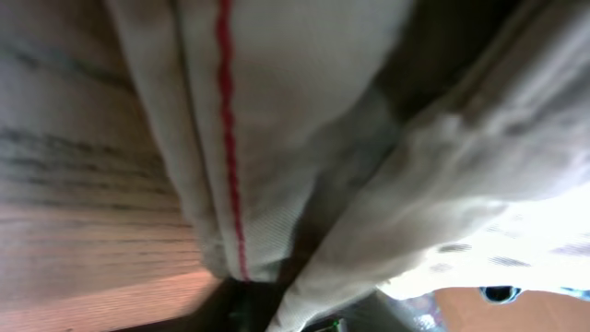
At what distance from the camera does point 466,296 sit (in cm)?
71.0

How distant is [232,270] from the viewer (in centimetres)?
9.2

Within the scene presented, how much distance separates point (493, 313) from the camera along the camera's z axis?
2.189 ft

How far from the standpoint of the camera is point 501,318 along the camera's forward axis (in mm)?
656
